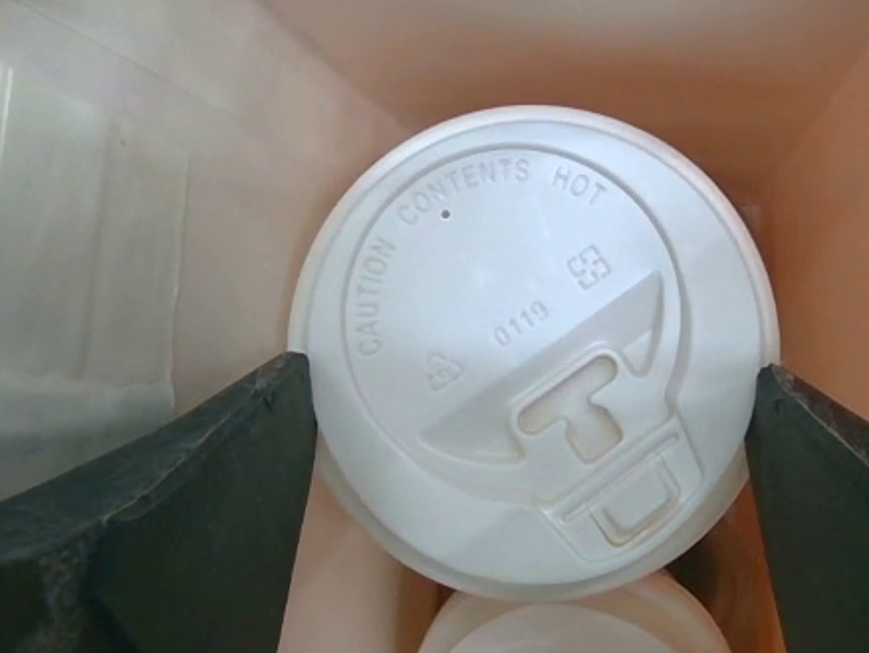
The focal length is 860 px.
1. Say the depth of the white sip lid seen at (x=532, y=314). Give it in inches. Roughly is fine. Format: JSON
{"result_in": 6}
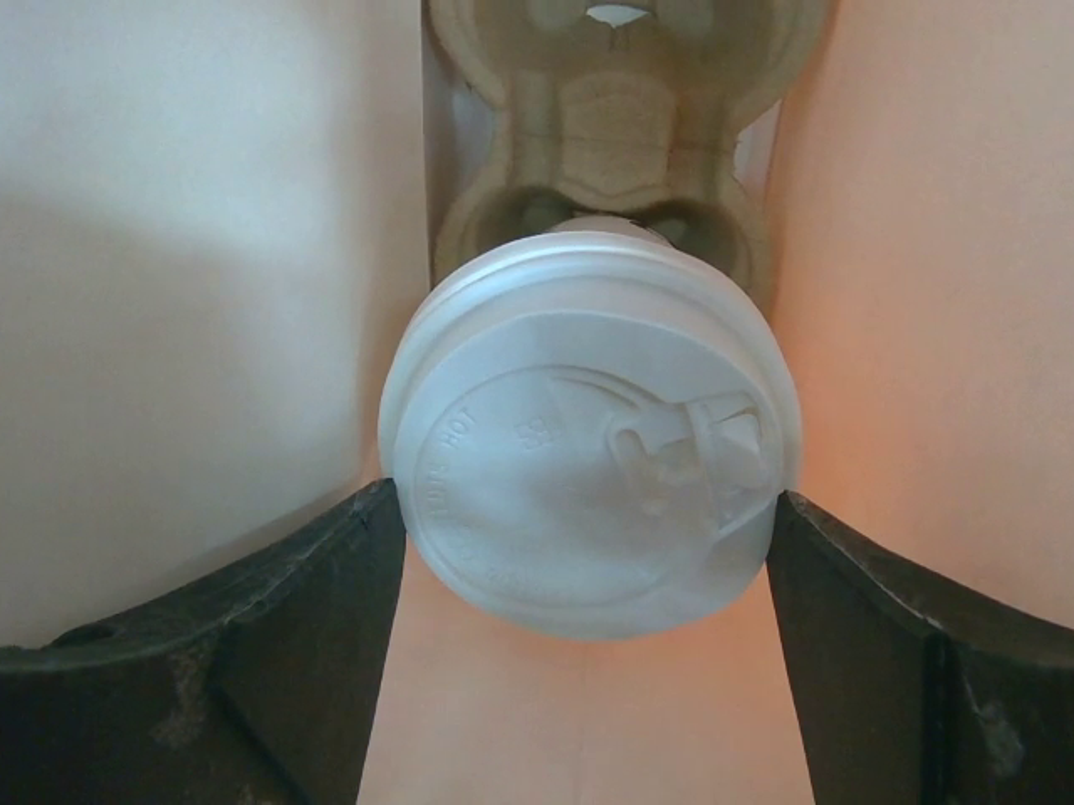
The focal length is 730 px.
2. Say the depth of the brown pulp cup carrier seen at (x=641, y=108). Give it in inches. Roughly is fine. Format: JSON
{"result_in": 6}
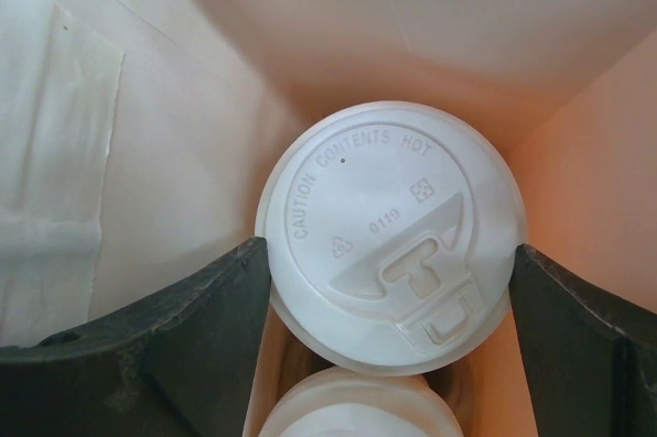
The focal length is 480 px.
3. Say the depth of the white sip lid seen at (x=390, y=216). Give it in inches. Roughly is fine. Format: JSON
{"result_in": 6}
